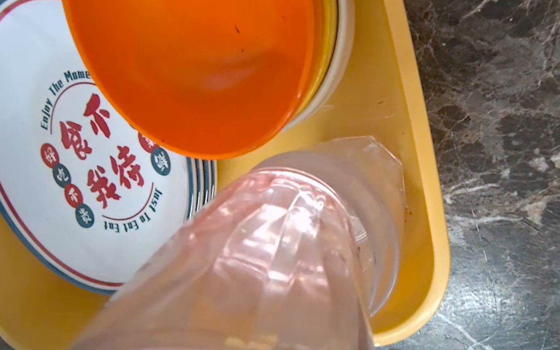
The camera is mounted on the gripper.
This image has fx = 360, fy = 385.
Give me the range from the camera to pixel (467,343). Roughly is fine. ~24 centimetres
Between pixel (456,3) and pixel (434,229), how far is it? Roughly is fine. ~12 centimetres
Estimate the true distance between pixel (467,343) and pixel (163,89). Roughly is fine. ~25 centimetres
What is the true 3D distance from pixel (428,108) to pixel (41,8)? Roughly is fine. ~25 centimetres
